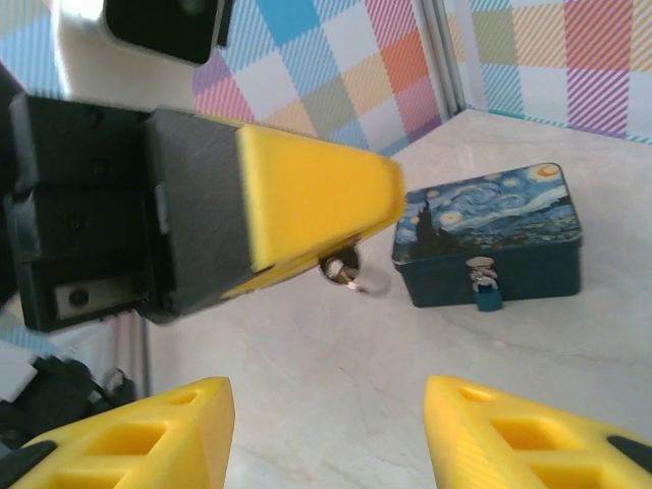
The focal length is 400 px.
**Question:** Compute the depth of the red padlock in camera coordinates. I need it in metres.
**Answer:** no red padlock in this image

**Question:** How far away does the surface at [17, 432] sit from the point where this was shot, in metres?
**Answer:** 0.37 m

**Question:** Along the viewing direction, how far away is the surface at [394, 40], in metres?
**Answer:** 0.74 m

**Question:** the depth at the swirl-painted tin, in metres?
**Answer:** 0.40 m

